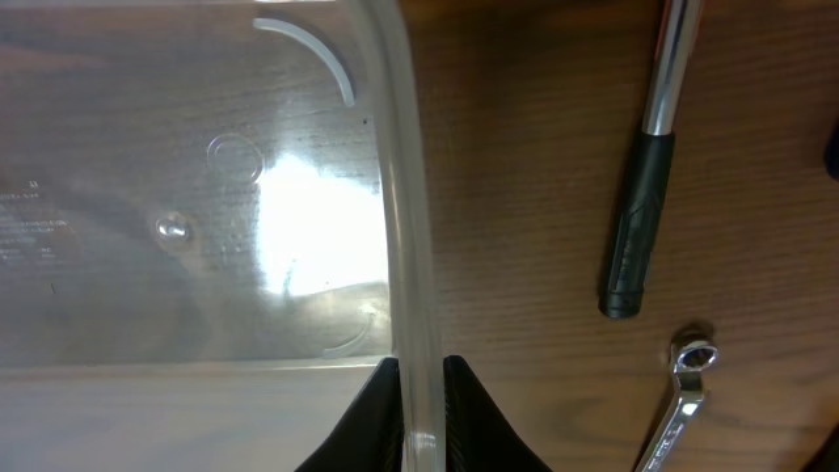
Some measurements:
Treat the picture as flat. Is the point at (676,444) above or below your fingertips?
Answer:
Below
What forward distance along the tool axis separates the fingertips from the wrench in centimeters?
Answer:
8.8cm
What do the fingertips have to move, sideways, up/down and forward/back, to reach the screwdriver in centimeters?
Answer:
Right: 8.1cm, up: 3.0cm and forward: 7.2cm
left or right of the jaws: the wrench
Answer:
Right
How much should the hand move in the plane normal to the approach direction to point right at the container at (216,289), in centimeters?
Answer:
Left: 8.6cm and down: 2.6cm
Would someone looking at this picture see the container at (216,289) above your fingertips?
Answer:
Yes
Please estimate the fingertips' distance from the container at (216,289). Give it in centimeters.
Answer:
12.3cm
